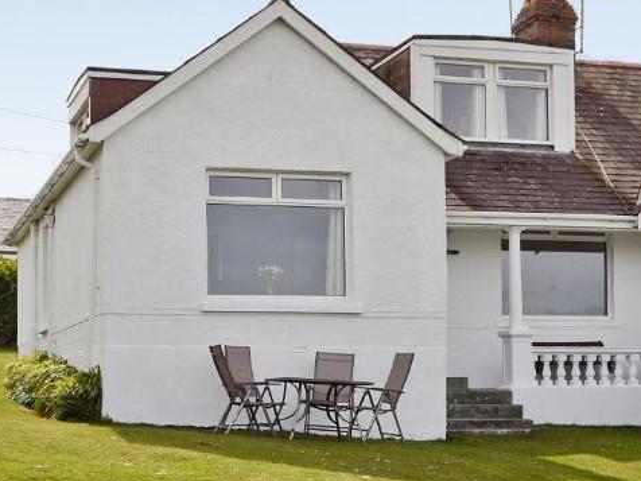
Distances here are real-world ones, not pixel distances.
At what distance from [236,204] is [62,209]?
15.9 ft

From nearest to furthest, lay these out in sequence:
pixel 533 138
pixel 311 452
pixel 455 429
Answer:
pixel 311 452 < pixel 455 429 < pixel 533 138

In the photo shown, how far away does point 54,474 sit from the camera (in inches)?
476

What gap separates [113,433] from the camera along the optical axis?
1610 cm

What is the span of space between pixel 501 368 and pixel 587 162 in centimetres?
408

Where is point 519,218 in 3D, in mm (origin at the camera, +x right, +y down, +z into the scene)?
(3146, -356, 21541)

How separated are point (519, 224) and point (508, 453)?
15.8 feet

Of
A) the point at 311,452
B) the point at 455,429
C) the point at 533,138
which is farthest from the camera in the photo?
the point at 533,138

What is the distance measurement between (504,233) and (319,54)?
563cm

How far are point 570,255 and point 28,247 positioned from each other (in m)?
12.2

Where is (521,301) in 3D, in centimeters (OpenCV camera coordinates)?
(326, 97, 2212)

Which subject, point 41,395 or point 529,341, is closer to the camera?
point 41,395

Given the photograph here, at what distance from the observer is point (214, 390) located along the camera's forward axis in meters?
17.9

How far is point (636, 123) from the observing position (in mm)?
25264

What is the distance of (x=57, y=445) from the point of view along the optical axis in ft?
46.0

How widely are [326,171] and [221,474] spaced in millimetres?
6483

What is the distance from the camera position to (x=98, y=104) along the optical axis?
19.9m

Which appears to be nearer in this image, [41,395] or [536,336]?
[41,395]

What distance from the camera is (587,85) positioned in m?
26.1

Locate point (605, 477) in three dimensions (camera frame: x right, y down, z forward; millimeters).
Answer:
(3355, 2800, 16339)

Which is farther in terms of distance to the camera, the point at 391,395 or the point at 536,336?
the point at 536,336

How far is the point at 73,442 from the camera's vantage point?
14434 mm

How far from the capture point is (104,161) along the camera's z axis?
1759 centimetres
